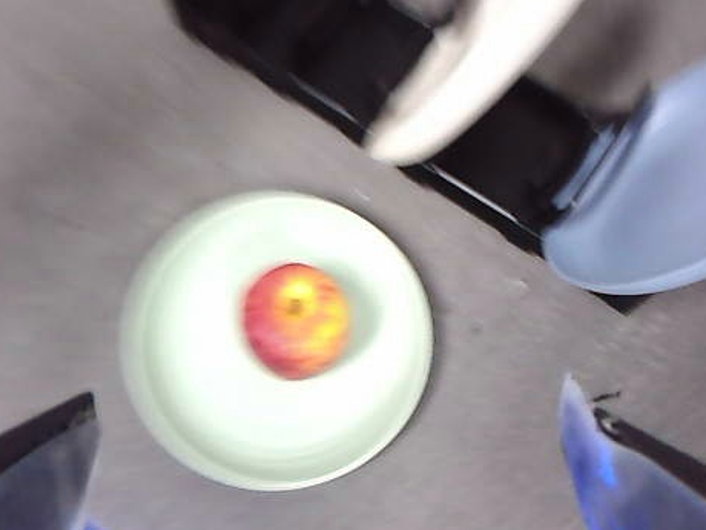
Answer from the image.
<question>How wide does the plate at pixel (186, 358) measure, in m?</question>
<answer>0.216</answer>
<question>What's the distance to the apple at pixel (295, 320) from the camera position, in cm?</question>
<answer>41.2</answer>
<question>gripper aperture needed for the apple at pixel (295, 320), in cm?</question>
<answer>6.5</answer>
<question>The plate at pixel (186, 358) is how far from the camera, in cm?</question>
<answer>46.9</answer>
